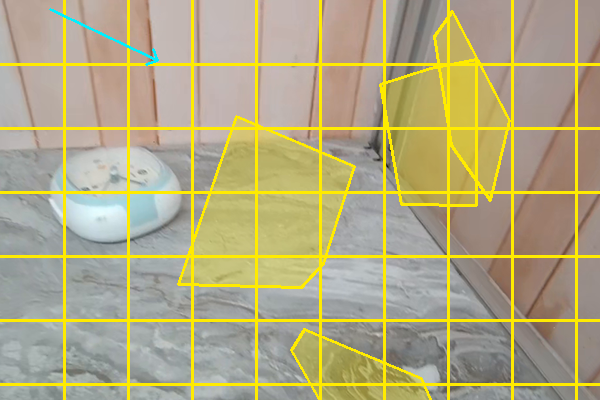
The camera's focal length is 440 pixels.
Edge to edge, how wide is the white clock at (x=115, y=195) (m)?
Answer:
About 0.100 meters
